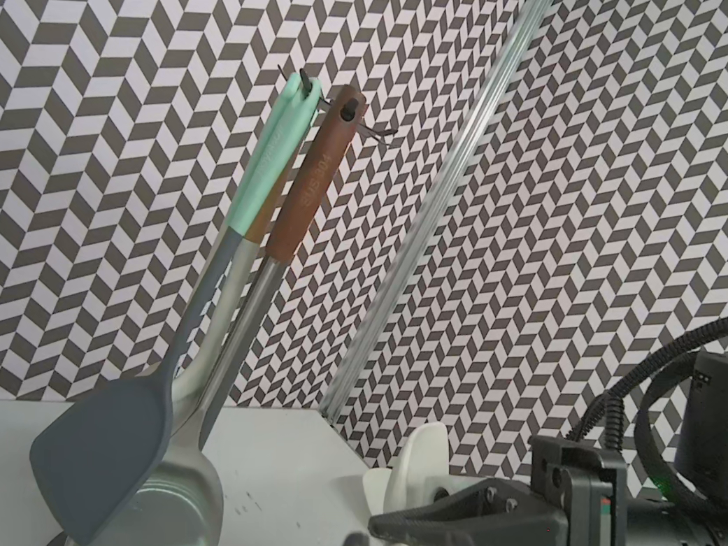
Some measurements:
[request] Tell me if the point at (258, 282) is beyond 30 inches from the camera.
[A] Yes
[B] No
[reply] [B] No
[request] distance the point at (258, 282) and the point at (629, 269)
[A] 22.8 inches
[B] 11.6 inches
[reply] [A] 22.8 inches
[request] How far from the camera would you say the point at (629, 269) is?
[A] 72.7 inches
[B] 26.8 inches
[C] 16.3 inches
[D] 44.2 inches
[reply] [B] 26.8 inches
